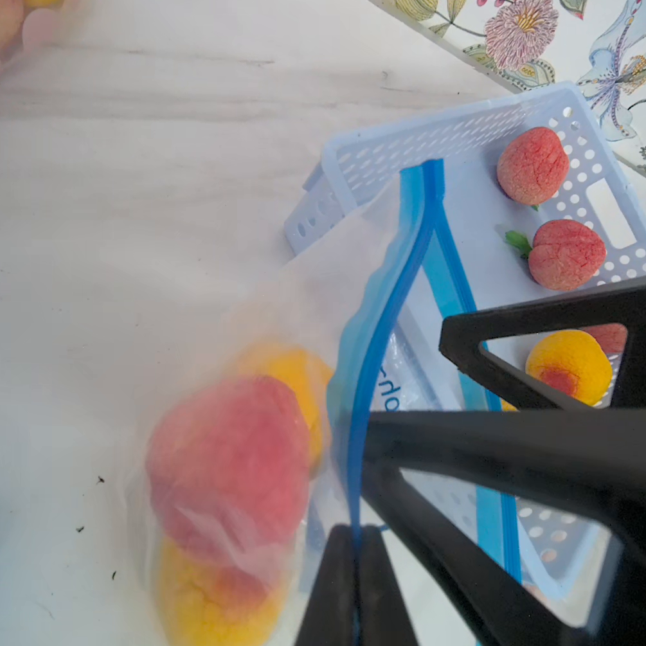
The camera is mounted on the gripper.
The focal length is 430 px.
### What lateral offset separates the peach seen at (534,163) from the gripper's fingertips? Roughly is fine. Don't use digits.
Right by one hundred sixty-four millimetres.

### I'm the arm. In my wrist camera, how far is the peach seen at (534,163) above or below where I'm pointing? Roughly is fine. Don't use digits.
Up by twenty millimetres.

